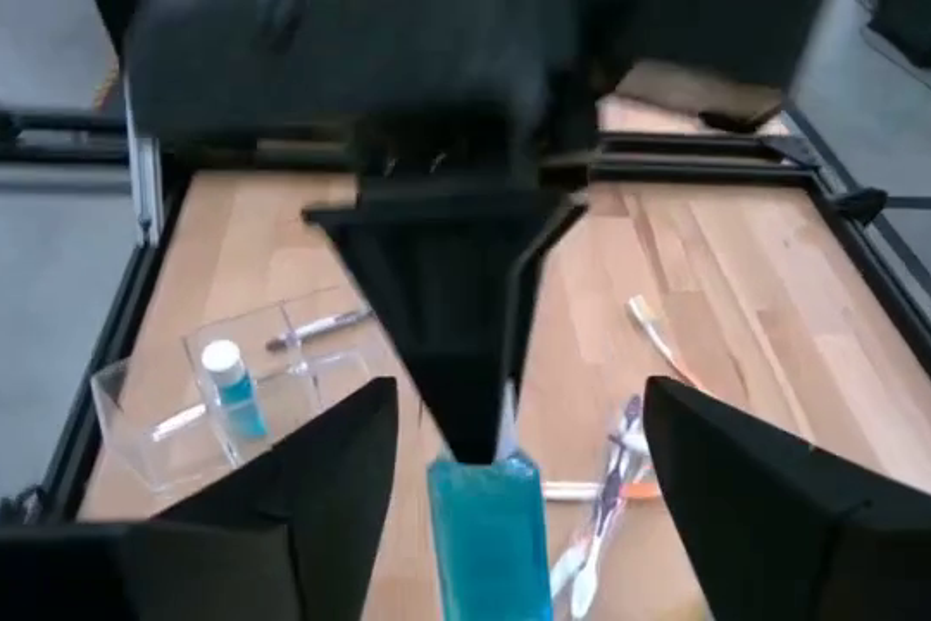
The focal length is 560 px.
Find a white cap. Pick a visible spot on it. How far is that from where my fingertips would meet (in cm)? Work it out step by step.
Where the fingertips would meet: pixel (529, 401), depth ~ 10.9 cm
White cap: pixel (223, 363), depth ~ 35.2 cm
Ahead = object depth - fingertip depth = 35.2 - 10.9 = 24.3 cm
Right of the fingertips ~ -16.9 cm
Down from the fingertips ~ 1.7 cm
Distance = sqrt(ahead**2 + right**2 + down**2) = sqrt(24.3**2 + (-16.9)**2 + 1.7**2) = 29.6 cm
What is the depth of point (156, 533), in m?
0.036
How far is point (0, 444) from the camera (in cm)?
120.6
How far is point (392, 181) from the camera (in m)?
0.117
